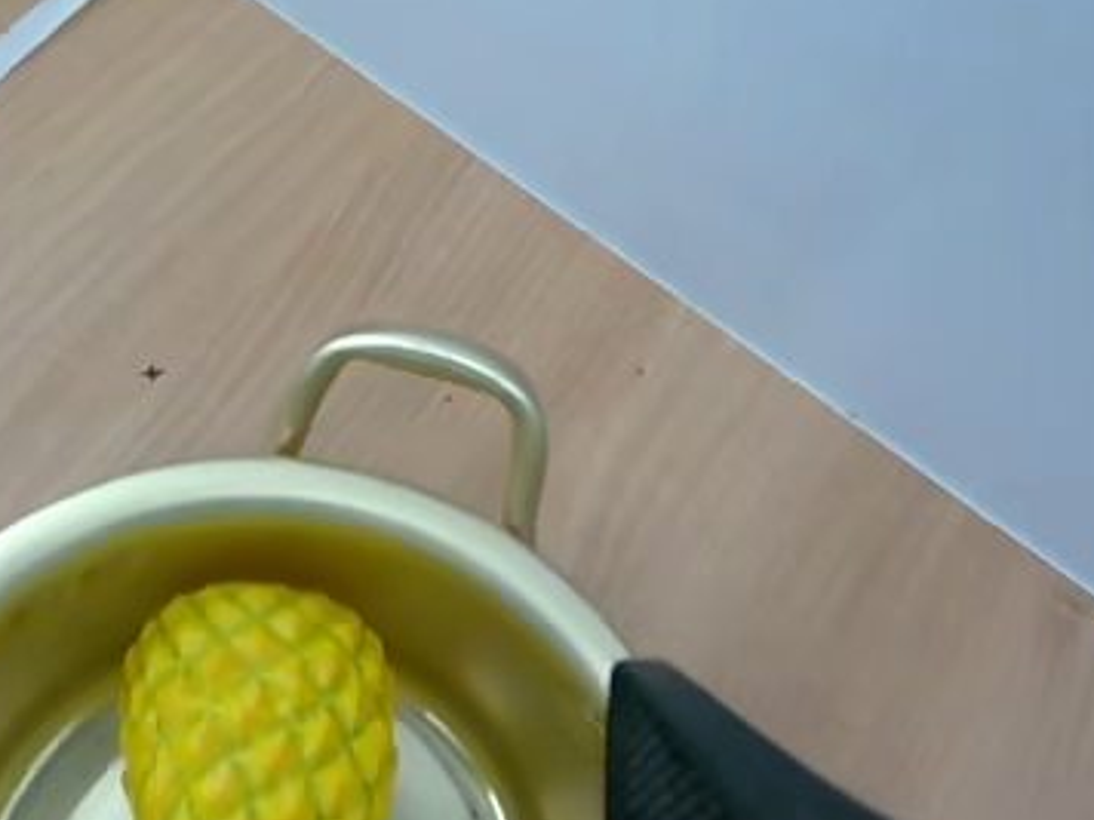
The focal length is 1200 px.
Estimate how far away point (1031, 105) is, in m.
0.268
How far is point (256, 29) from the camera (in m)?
0.371
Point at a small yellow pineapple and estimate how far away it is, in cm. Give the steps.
Pixel: (256, 683)
Edges: (127, 760), (395, 707)
Span in pixels = √((395 - 127)² + (760 - 707)²) = 273 px
Actual span ≈ 5.4 cm
Distance from the camera = focal length · actual span / span in pixels = 1200 · 5.4 / 273 = 23.7 cm
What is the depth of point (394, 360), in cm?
23.1
